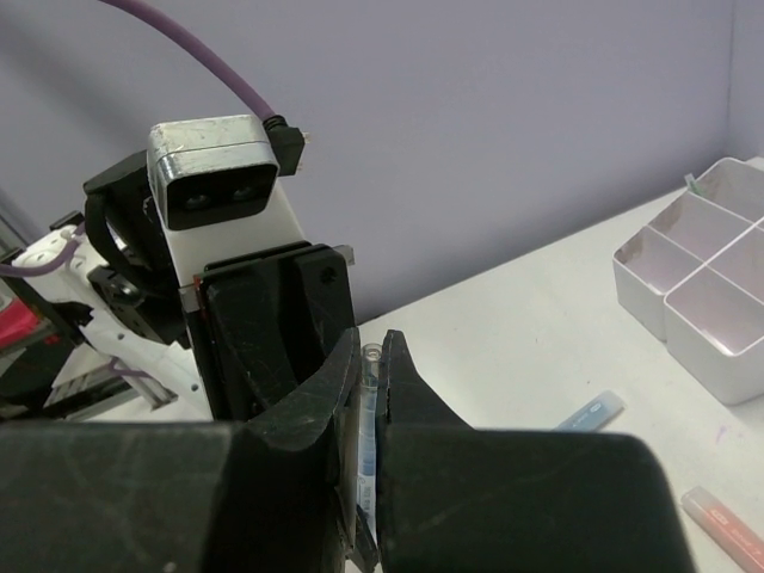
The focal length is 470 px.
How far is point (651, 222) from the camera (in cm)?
53.3
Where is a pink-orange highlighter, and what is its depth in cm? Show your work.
Pixel: (744, 546)
Opposite edges: (715, 541), (738, 518)
Apparent size = √((738 - 715)² + (541 - 518)²) = 33 px
Physical size ≈ 2.5 cm
Distance = focal length · physical size / apparent size = 470 · 2.5 / 33 = 35.6 cm
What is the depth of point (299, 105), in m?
0.594
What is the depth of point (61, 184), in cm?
58.6
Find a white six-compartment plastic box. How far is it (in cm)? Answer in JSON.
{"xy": [690, 269], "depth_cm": 48.4}
